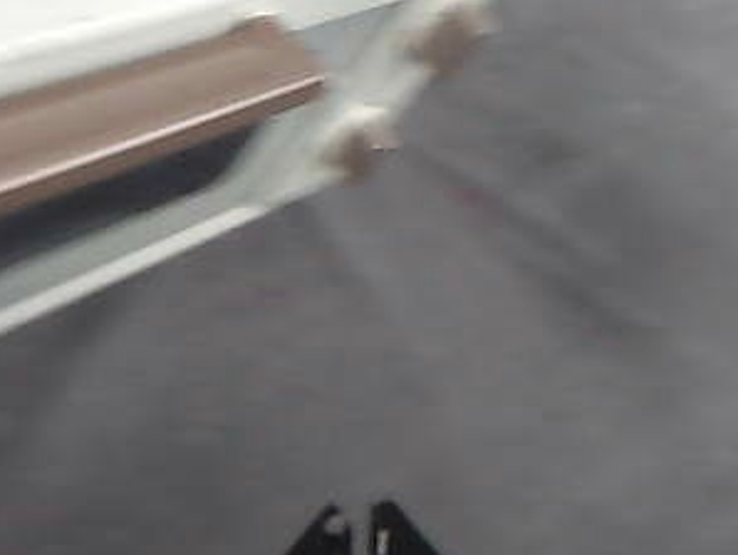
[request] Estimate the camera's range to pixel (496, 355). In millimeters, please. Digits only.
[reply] 579
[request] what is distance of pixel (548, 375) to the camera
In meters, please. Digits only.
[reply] 0.590
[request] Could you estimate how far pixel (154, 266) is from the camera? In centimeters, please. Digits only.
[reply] 50.3
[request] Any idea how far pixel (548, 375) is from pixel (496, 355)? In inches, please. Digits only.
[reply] 1.3
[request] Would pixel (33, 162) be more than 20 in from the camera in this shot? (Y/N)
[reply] N.
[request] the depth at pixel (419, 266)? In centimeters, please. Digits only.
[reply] 58.6
